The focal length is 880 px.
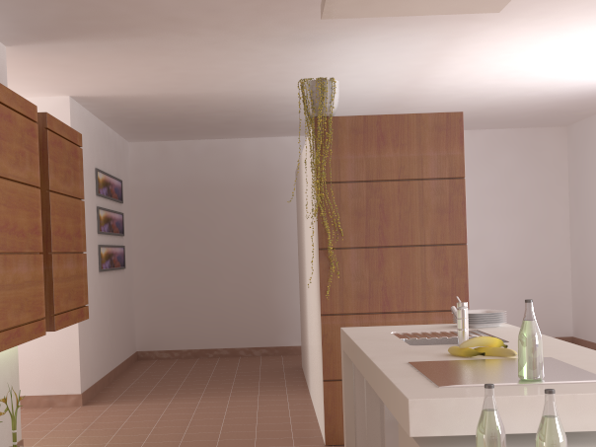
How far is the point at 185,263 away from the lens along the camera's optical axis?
998 centimetres

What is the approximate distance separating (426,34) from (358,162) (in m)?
0.91

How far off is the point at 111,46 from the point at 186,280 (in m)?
4.87

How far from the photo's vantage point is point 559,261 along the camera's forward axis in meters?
10.1

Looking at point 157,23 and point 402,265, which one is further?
point 402,265

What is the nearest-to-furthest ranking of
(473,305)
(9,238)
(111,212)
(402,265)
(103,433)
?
(9,238) → (402,265) → (103,433) → (111,212) → (473,305)

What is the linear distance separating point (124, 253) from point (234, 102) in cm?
252

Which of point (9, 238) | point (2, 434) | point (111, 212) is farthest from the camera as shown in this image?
point (111, 212)

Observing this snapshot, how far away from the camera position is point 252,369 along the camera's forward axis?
882cm

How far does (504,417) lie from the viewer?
229 cm

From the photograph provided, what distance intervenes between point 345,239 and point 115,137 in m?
4.51

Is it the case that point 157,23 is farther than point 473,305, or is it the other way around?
point 473,305

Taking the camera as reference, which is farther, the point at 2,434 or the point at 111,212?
the point at 111,212

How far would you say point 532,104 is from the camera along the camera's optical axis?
843 centimetres

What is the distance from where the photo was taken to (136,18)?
15.8 feet

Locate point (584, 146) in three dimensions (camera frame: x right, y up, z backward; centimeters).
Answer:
(308, 82, -963)

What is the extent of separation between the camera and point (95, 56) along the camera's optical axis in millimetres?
5680

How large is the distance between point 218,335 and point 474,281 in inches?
118

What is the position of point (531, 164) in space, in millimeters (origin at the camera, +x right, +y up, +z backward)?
(2656, 669, -10153)

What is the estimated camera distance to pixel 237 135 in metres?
9.80

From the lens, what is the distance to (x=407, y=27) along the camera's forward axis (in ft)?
17.3

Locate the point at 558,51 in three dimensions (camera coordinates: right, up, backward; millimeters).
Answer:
(1782, 1174, -6161)

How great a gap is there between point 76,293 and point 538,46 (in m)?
3.43
